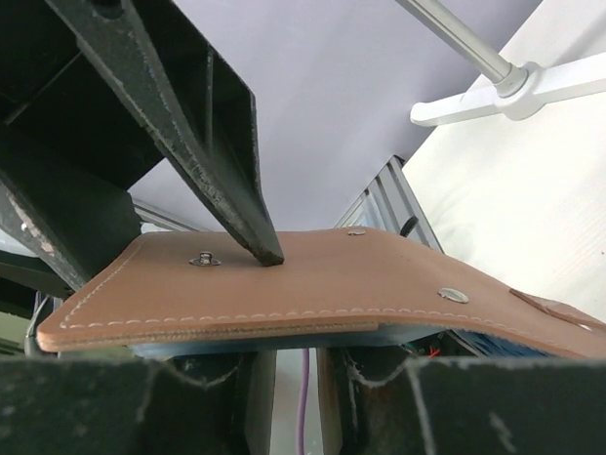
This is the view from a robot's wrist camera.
[INFO] the tan leather at (x=354, y=282) distance from fingertips: 5.6 cm
